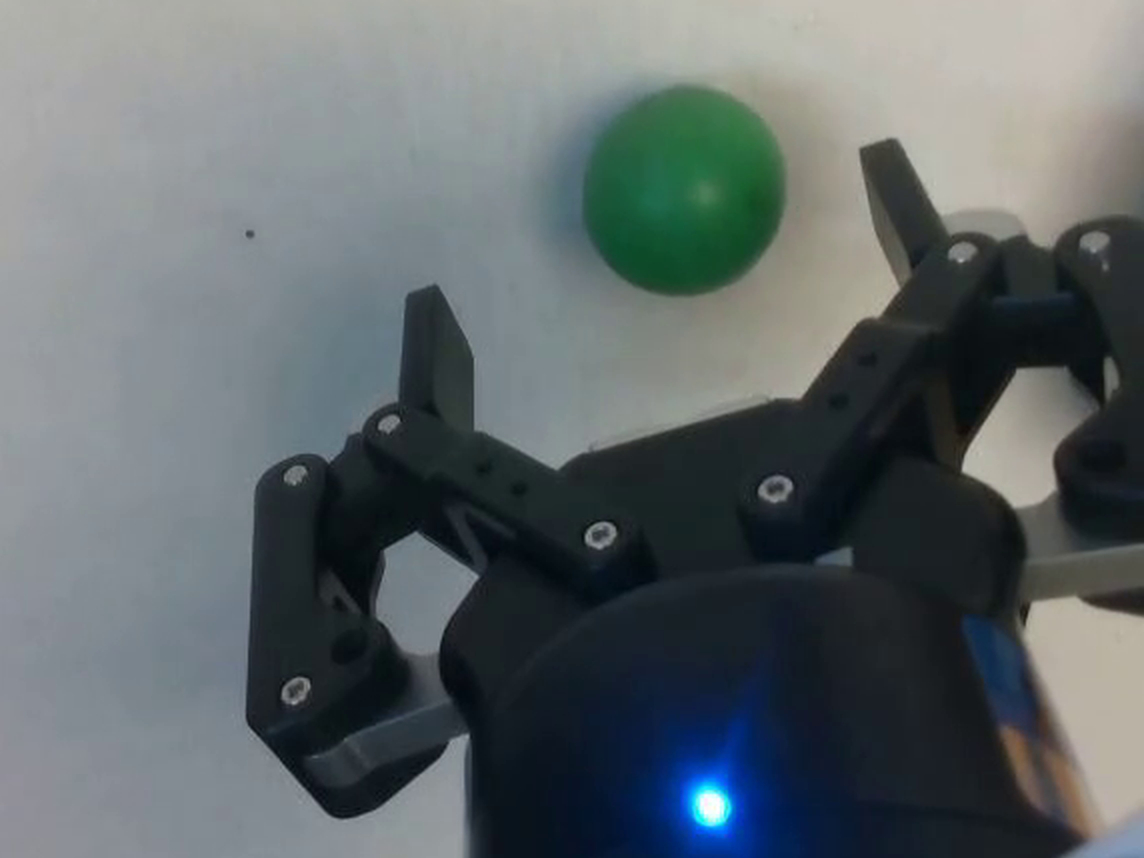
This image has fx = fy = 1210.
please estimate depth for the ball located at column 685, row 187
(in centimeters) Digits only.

24

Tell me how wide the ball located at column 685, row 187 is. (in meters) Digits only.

0.04

